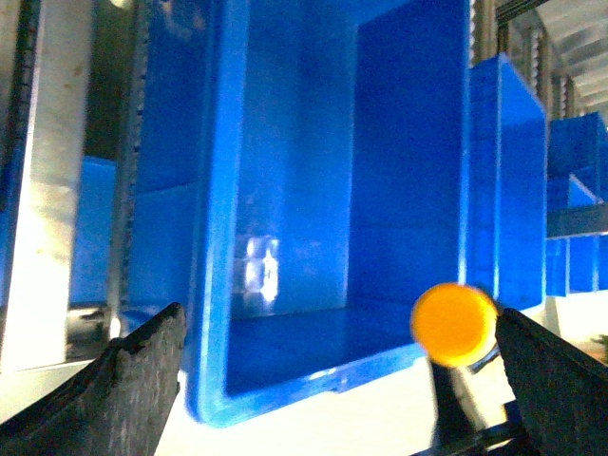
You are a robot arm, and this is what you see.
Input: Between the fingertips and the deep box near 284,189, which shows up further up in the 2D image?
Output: the deep box near 284,189
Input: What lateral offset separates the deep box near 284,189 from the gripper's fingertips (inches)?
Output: left: 1.3
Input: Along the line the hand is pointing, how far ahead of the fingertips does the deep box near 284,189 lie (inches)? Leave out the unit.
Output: 13.8
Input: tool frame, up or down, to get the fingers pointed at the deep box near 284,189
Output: down
